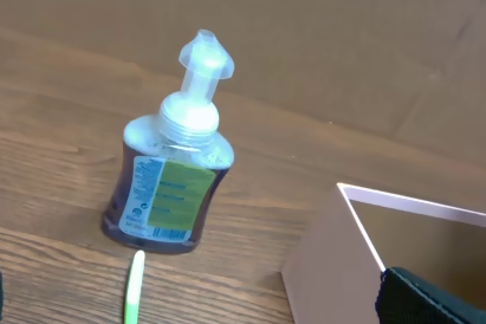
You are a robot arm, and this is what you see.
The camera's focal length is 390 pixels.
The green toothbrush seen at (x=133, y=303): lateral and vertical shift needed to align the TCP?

left 4.0 centimeters, then down 13.8 centimeters

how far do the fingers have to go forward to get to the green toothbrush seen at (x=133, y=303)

11.4 centimeters

